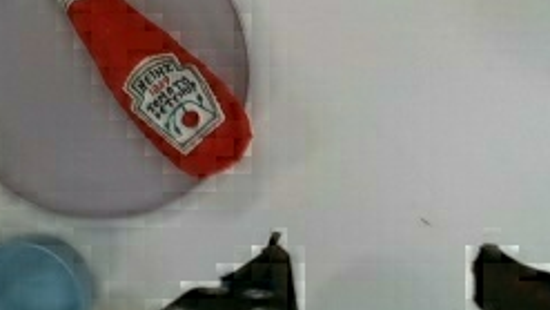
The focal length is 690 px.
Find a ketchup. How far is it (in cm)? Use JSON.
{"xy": [154, 83], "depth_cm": 49.5}
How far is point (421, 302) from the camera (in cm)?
56.8
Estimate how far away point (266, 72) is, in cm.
56.9
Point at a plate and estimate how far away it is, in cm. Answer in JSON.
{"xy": [27, 90], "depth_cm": 55.3}
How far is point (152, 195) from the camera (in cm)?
55.9
